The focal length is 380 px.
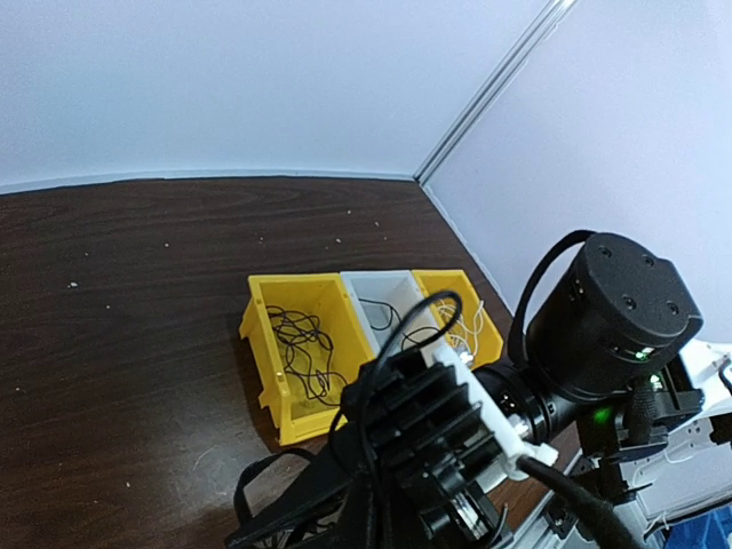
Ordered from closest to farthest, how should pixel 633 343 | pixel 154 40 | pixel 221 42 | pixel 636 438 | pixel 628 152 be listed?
pixel 633 343 → pixel 636 438 → pixel 154 40 → pixel 221 42 → pixel 628 152

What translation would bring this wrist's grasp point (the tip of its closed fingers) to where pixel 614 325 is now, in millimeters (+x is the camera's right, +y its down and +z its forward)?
(86, -39, 29)

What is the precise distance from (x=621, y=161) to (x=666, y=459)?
0.530m

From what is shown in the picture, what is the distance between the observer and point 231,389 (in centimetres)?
40.0

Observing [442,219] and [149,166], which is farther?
[442,219]

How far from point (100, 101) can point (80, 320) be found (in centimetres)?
29.0

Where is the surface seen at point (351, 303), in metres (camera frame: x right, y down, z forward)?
(-0.029, 0.021, 0.460)

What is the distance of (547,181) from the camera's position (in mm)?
730

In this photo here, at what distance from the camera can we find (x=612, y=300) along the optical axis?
0.401 feet

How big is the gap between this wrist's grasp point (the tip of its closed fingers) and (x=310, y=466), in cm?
5.7

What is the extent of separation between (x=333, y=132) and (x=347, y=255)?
0.249m

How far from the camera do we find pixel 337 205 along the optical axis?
69.6 cm

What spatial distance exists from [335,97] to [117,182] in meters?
0.387

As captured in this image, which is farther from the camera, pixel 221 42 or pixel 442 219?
pixel 442 219

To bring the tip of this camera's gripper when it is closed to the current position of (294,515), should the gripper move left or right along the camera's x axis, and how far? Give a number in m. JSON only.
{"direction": "left", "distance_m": 0.033}

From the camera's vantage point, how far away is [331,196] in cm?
70.4

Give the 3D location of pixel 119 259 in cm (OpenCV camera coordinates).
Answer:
(-32.2, -3.4, 41.0)

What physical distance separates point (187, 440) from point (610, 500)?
22.87 inches

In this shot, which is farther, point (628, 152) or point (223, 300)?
point (628, 152)

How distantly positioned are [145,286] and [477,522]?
437 millimetres

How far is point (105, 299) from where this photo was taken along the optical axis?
37.2 cm

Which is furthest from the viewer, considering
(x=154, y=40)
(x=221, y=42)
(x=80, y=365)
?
(x=221, y=42)

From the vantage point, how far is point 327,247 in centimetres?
61.4

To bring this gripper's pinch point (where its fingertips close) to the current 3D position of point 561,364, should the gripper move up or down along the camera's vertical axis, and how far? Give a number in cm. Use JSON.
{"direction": "up", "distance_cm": 1.9}

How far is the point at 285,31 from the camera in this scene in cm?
45.6

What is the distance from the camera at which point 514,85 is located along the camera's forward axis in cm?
73.9

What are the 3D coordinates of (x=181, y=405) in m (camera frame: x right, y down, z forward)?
(-0.205, 0.126, 0.358)
